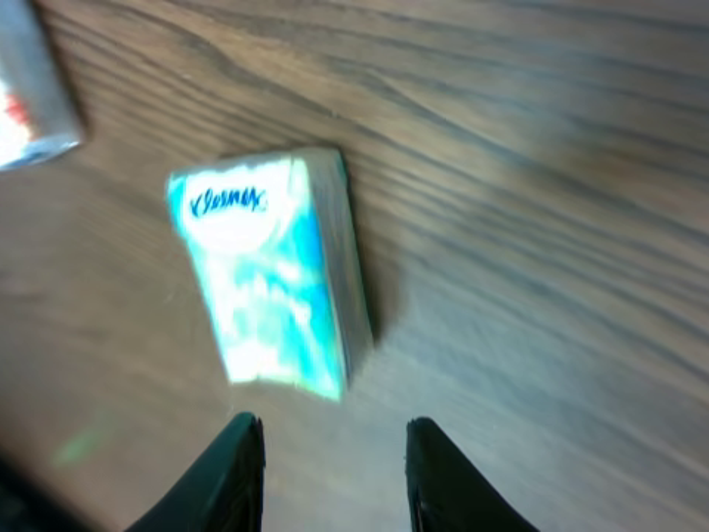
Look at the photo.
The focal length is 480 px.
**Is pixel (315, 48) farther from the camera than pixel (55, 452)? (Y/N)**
N.

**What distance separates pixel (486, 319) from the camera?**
14.7 centimetres or so.

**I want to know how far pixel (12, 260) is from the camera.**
26.5 centimetres or so.

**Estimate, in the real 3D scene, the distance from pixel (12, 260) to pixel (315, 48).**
Estimated: 22.9 centimetres.

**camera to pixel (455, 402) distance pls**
It's 16.4 centimetres away.

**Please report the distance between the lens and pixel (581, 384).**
14.2 centimetres or so.

